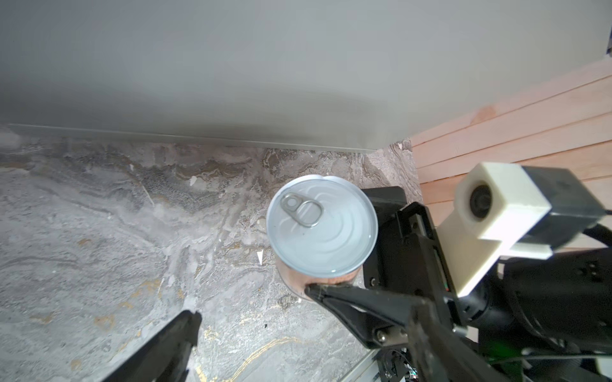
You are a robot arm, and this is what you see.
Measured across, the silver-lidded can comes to 7.4 centimeters.
